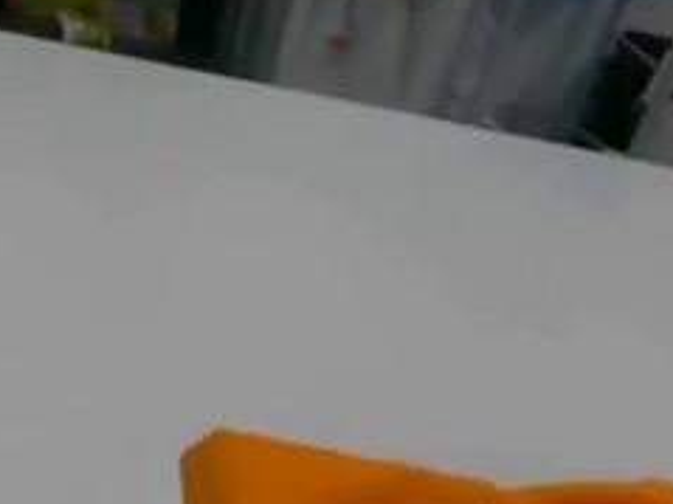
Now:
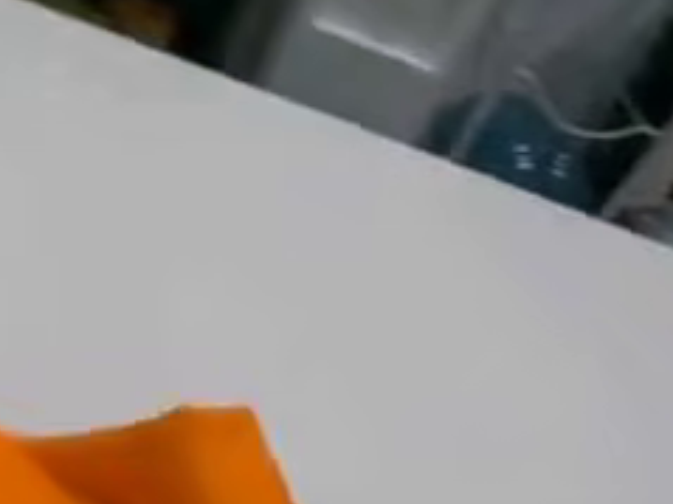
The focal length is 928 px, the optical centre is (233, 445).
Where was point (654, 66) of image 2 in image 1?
[600, 102]
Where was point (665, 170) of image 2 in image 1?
hidden
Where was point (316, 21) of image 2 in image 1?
hidden
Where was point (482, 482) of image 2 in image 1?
[634, 356]
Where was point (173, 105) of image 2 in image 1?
[235, 110]
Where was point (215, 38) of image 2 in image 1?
hidden
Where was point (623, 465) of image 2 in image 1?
out of view
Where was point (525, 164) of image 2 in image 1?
hidden
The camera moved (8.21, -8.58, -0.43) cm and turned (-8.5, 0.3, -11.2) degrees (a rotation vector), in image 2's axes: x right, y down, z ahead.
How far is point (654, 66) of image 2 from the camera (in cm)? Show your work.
Same point in image 1: (600, 102)
Lens distortion: small
With the camera's turn undone = (600, 102) rotated by (8.5, -0.3, 11.2) degrees = (695, 22)
Parallax in y = 22 − 66 = -44 px
Pixels from centre = 22 − 445 = -423 px
Depth = (focal length × move down − pixels from centre × move ahead) / parallax = (928 × (-8.58) − (-423) × (-0.43)) / (-44) = (-7962.24 − 181.89) / (-44) = -8144.13 / (-44) = 185.1 cm
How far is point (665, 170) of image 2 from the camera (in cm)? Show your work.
Same point in image 1: hidden, so can't triangulate
Depth ≈ 209.1 cm
